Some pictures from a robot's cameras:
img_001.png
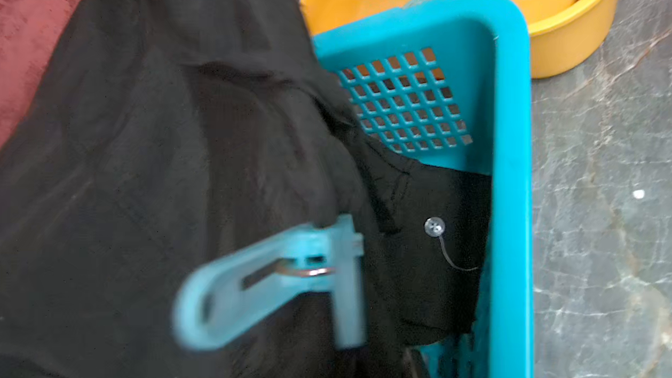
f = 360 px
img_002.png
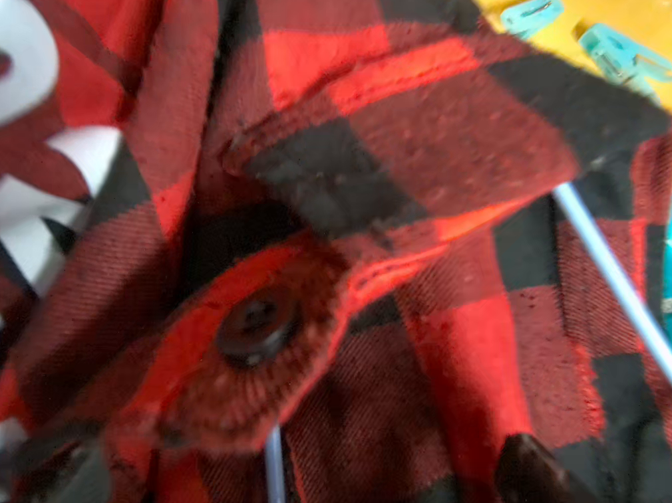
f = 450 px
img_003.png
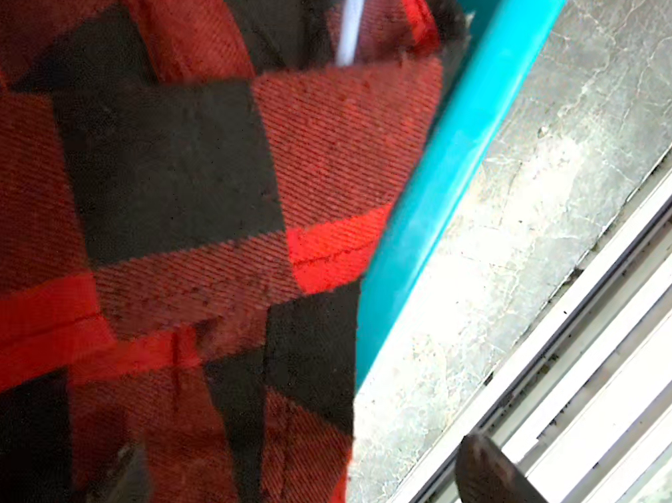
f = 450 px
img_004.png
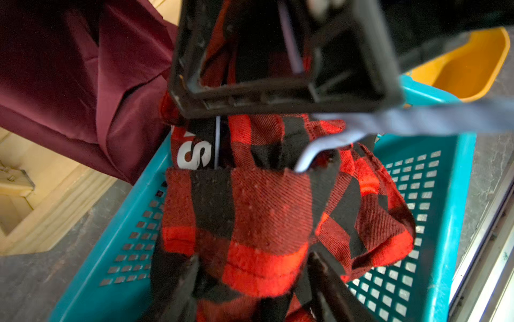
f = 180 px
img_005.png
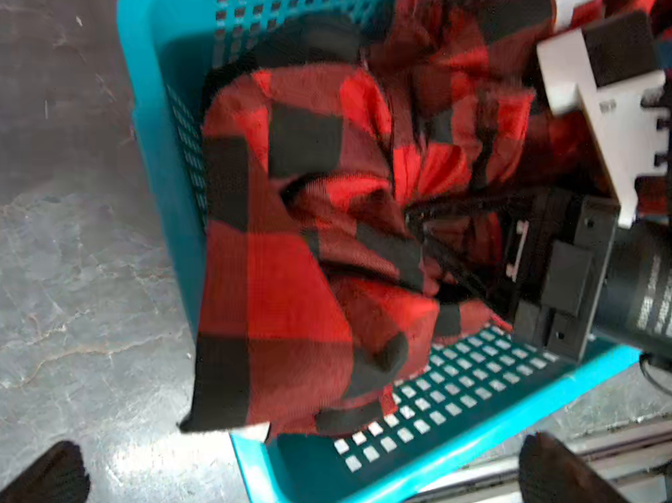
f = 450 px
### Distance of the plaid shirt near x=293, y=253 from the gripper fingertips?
2.7 in

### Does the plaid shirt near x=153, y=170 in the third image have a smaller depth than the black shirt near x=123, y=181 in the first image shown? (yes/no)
yes

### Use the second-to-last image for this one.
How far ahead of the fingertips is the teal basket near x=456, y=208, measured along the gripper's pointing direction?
2.0 in

